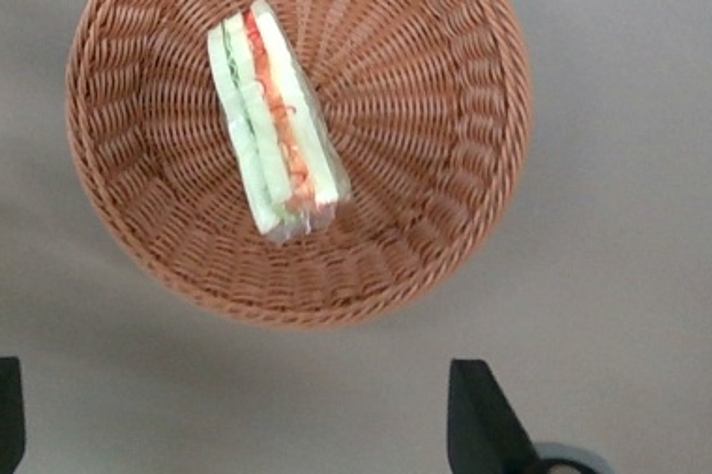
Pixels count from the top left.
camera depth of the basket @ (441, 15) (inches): 18.9
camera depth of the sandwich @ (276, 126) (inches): 16.5
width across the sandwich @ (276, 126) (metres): 0.056
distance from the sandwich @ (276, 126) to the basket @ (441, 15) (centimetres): 14.4
